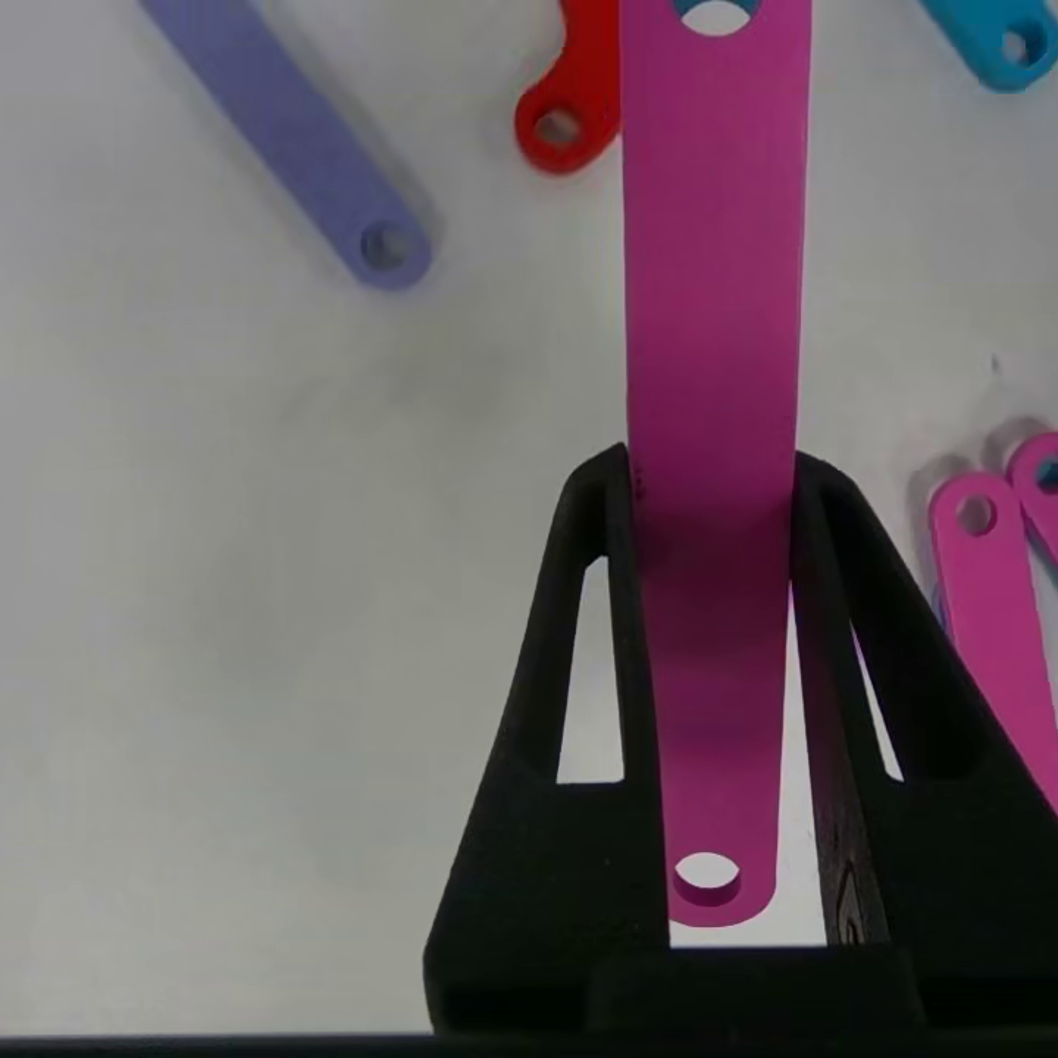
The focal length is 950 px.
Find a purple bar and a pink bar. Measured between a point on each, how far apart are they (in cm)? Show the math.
Purple bar: at (299, 140), depth ≈ 19.4 cm
Pink bar: at (713, 294), depth ≈ 10.9 cm
Offset in the image plane ≈ 9.4 cm
Depth offset = 19.4 − 10.9 = 8.5 cm
Total distance = √(offset in the image plane² + depth offset²) = √(9.4² + 8.5²) = 12.7 cm
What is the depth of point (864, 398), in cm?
21.4
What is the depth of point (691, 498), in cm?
11.8
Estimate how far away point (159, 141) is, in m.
0.199
